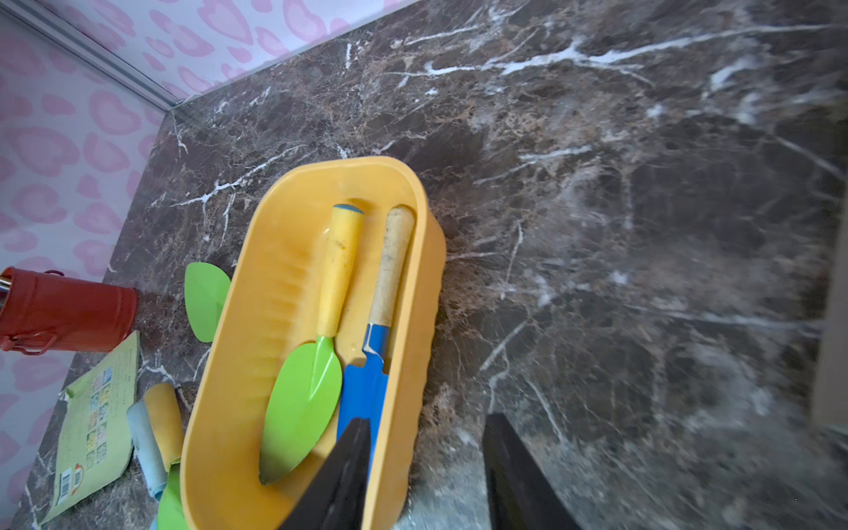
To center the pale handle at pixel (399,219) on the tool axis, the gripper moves 18 millimeters left and 14 millimeters up.
